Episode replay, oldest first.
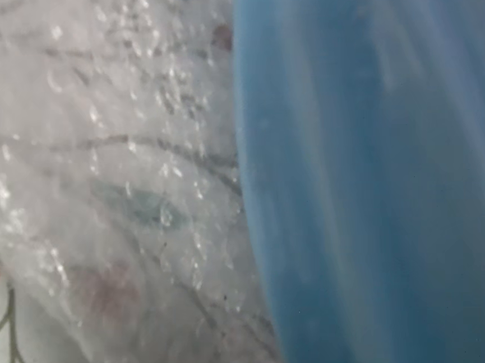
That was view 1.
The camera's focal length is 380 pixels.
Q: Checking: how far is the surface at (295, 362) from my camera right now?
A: The depth is 3.7 inches.
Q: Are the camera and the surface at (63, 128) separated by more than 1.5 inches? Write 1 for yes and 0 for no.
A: 1
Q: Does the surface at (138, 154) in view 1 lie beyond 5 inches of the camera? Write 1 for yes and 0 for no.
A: 0
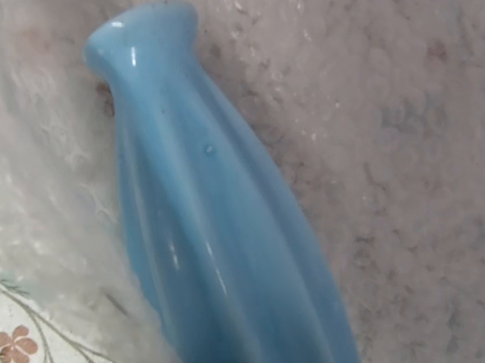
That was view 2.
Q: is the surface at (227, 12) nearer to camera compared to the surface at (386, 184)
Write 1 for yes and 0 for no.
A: 1
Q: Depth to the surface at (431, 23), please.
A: Estimated at 6.8 inches.
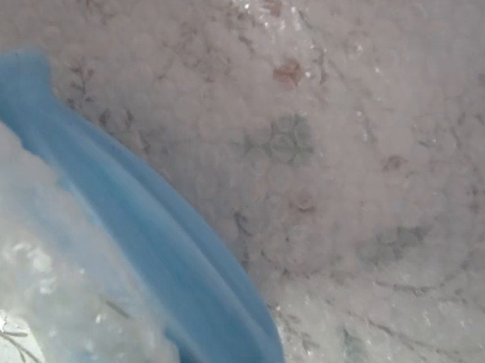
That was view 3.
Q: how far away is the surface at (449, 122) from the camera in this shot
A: Maybe 6.5 inches.
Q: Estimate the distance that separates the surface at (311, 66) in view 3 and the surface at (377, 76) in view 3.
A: About 1.0 inches.
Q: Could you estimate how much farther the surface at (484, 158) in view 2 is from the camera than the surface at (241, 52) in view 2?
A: Approximately 1.4 inches.
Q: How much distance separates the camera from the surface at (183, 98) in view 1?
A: Looks like 3.6 inches.
